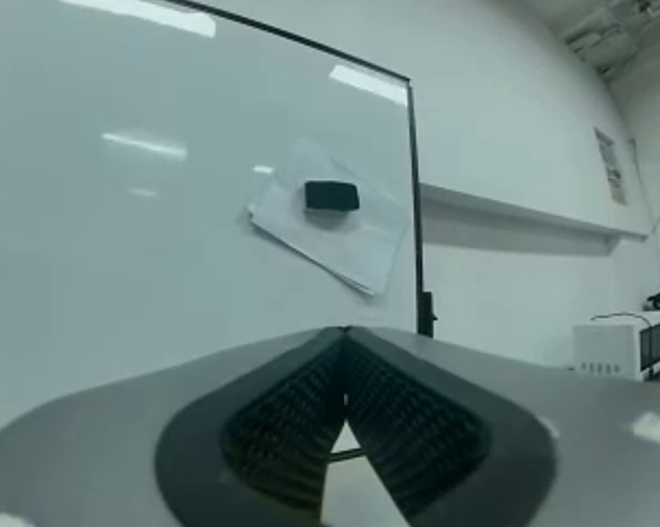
Depth of the spot at 510,96 from the viewer? Answer: 1.394 m.
How far do you reckon the whiteboard at 96,188 is from the spot at 404,316? Answer: 0.640 m.
distance from the spot at 534,353 to the spot at 118,83? Answer: 1.773 m.
